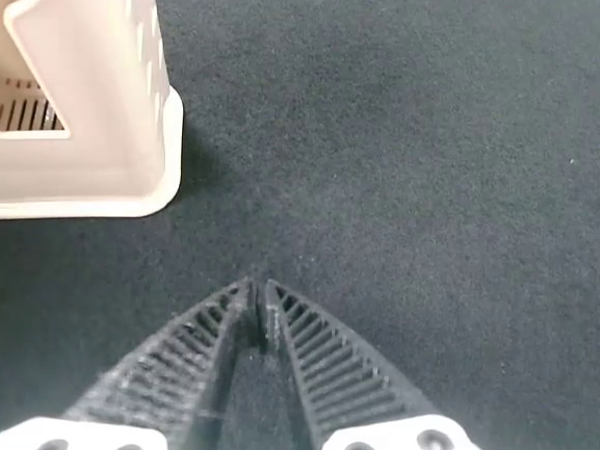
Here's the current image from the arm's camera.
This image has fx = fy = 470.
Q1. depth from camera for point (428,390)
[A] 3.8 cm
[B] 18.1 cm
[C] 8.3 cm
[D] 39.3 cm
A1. B

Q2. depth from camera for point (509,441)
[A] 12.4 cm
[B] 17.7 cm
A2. B

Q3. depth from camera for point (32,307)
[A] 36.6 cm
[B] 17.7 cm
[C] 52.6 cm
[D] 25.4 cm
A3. B

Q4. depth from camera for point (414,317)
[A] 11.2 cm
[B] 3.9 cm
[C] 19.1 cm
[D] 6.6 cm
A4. C

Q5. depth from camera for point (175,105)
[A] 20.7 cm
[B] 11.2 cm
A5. A

